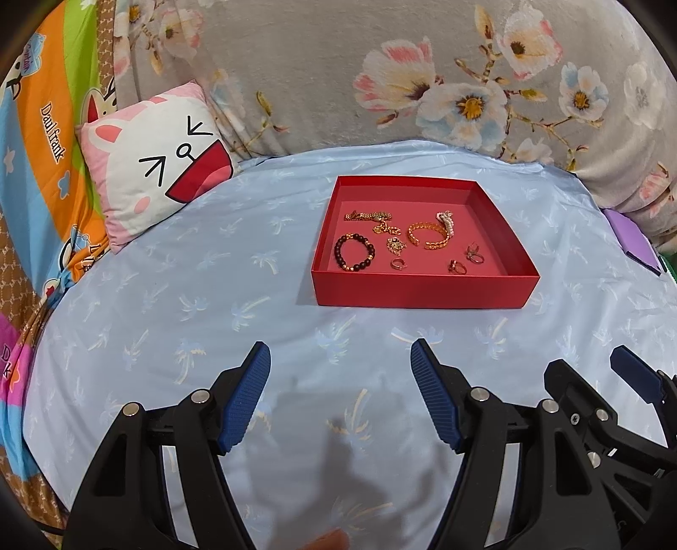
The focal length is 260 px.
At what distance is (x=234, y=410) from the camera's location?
73 mm

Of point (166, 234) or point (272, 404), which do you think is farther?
point (166, 234)

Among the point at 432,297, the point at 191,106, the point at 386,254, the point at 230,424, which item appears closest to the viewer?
the point at 230,424

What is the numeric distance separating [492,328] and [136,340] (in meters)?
0.41

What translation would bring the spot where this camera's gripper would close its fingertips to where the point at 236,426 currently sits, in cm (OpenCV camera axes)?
(-3.4, 1.6, -5.9)

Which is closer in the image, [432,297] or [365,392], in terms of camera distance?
[365,392]

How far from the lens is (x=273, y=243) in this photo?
1.212 feet

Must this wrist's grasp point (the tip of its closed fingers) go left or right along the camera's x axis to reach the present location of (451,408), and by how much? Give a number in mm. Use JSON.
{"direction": "right", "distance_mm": 36}

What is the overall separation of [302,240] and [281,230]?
47mm

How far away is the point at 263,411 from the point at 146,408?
13.2cm

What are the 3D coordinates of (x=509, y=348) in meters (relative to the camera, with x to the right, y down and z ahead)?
(0.173, 0.075, 0.216)

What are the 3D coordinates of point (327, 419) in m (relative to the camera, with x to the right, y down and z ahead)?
(-0.009, 0.117, 0.189)

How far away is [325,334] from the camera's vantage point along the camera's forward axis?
0.25 meters

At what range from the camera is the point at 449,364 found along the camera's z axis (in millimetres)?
214

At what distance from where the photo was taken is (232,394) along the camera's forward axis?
0.251 ft

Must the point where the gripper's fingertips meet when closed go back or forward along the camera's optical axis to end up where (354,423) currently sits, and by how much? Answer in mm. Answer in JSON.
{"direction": "forward", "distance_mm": 54}

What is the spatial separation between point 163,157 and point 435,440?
2.097ft

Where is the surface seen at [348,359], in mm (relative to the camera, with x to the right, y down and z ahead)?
(9, 77, 229)

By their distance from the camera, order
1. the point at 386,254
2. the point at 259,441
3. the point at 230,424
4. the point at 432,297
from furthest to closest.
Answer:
the point at 386,254, the point at 432,297, the point at 259,441, the point at 230,424

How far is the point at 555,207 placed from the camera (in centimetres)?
39.1

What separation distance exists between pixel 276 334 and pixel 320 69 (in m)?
0.53

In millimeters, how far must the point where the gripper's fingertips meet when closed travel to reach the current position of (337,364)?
106

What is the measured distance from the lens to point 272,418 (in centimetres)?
18.9

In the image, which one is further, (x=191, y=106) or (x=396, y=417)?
(x=191, y=106)

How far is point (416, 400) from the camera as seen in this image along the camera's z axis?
19.4 centimetres

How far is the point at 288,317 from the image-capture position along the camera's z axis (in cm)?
26.8

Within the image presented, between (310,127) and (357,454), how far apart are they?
636 mm
